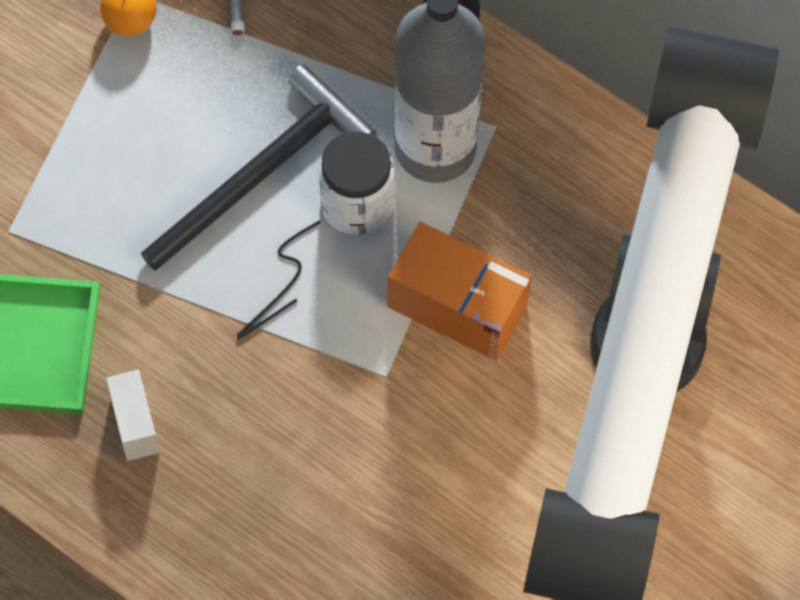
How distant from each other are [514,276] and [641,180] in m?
0.221

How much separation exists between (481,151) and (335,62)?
0.191 meters

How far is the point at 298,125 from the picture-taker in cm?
264.8

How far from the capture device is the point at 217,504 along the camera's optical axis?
251.0cm

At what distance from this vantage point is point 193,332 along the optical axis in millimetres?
2583

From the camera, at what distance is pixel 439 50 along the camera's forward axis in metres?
2.416

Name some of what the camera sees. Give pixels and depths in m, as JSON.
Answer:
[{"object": "jar", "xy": [356, 183], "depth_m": 2.538}]

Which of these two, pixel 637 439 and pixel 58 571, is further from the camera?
pixel 58 571

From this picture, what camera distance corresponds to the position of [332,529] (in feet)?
8.203

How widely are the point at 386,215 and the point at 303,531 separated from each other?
0.350m

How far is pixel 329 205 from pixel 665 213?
1.835 ft

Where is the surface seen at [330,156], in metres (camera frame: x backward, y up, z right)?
(-2.549, 0.147, -0.071)

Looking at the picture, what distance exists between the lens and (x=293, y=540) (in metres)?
2.496

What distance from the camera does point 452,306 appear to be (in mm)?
2508

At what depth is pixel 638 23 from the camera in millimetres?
2962

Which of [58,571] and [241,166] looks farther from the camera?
[58,571]

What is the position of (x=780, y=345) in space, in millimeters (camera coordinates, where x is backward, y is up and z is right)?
(-2582, -47, 394)

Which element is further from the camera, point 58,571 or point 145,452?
point 58,571
